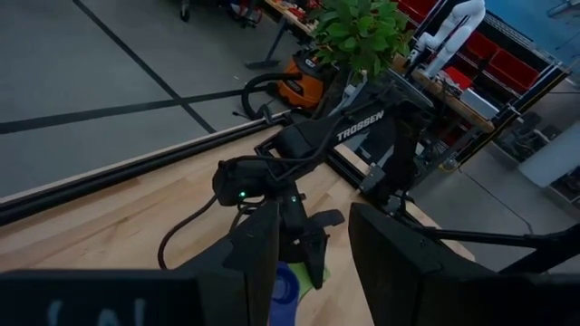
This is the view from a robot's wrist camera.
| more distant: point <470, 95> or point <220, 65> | point <220, 65> |
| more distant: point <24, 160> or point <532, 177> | point <532, 177> |
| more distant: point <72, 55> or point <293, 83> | point <293, 83> |
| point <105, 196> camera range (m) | 0.5 |
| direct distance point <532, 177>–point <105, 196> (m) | 6.0 |
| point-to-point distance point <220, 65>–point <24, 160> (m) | 2.1 |
